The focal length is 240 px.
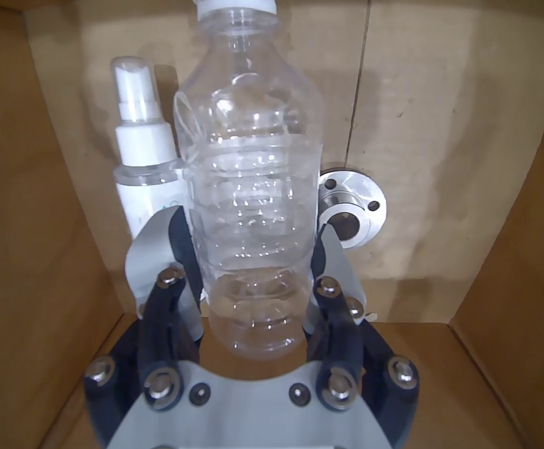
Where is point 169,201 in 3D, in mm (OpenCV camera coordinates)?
(-50, -11, 111)

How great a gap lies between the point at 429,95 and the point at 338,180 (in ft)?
0.206

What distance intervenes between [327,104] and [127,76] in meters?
0.096

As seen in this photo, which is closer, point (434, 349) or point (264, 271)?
point (264, 271)

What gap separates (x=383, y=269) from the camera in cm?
17.5

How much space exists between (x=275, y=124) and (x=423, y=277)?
166 mm

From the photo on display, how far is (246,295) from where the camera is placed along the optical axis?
0.105 m

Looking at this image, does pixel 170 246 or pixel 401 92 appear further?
pixel 401 92

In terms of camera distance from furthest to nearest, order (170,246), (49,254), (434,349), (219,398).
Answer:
1. (434,349)
2. (49,254)
3. (170,246)
4. (219,398)

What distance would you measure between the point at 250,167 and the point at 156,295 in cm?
5.8

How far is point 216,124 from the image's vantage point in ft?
0.254

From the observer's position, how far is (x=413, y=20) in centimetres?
11.0

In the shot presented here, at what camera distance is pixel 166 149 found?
0.346 feet

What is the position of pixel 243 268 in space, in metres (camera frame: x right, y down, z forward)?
(-0.012, 0.019, 0.101)

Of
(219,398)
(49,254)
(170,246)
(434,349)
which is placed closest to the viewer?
(219,398)

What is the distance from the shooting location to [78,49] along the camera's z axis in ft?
0.366

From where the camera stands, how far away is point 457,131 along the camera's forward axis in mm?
133

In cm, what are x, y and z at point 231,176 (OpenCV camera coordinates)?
(-1.5, -1.7, 8.5)

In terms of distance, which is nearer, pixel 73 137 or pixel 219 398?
pixel 219 398

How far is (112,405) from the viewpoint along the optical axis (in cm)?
5.6

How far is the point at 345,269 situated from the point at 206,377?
7.3 cm

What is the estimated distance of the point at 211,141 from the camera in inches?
3.14

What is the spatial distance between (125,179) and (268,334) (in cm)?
9.7
